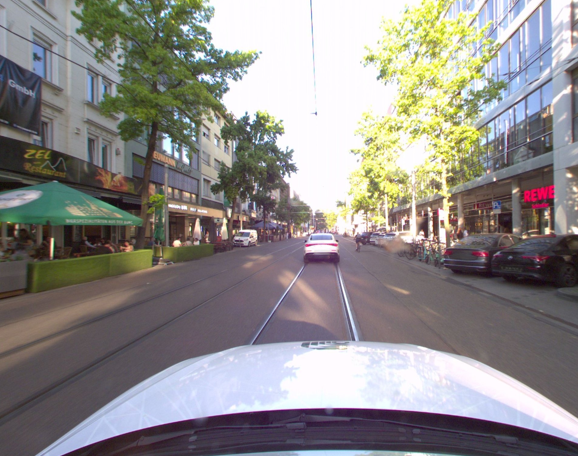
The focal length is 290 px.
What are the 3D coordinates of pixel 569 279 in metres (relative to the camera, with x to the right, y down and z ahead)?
(7.61, 1.37, 7.17)

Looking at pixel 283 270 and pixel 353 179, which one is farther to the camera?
pixel 353 179

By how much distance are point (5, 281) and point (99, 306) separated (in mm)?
3561

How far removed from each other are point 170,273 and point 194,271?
89 cm

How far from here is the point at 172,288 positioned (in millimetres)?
8605

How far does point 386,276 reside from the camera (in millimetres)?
9924

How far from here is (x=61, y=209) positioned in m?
10.1

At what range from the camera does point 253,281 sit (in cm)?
946

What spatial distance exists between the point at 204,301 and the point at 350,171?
38911mm

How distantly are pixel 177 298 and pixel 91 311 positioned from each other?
1622 millimetres

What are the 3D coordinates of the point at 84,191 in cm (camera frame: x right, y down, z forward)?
(-919, -168, 1467)

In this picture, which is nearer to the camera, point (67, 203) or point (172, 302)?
point (172, 302)

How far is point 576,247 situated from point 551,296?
231 cm

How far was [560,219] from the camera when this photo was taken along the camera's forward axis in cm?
1034

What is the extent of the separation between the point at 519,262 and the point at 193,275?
1046cm

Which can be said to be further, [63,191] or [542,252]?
[63,191]

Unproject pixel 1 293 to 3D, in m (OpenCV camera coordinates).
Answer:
(-7.16, 1.64, 8.34)

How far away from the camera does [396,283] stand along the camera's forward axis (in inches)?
331

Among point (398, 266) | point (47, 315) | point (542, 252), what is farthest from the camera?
point (398, 266)

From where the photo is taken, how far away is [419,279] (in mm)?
9124

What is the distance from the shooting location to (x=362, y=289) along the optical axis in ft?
24.7

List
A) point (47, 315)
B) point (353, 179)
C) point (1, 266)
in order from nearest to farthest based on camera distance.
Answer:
1. point (47, 315)
2. point (1, 266)
3. point (353, 179)

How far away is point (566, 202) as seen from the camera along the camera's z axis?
32.9 feet
